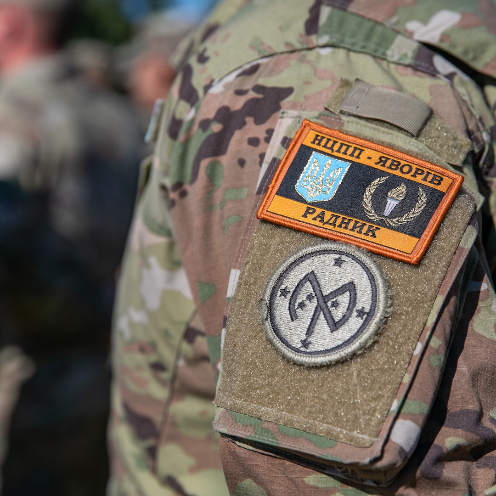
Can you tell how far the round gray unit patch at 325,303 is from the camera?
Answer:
46.9 cm
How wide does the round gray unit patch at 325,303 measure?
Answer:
6.4 cm
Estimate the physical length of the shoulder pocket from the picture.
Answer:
16.8 cm
